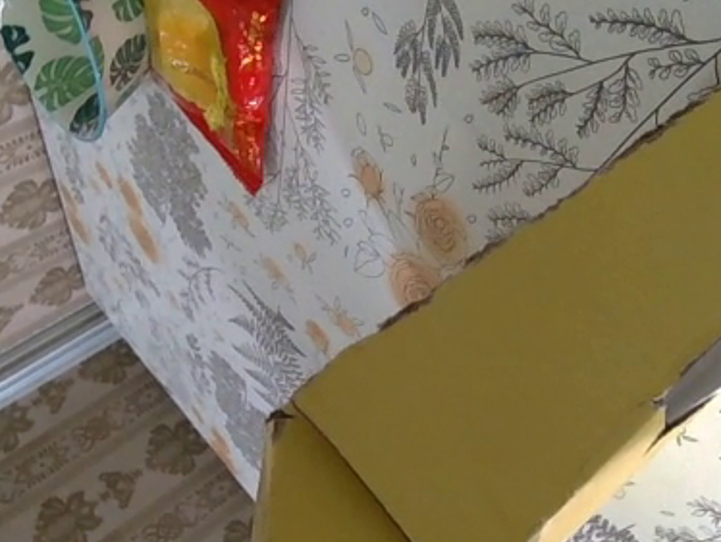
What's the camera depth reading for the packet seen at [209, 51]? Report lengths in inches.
12.3
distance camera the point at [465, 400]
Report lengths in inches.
3.7
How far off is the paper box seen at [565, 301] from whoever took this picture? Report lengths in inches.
4.1
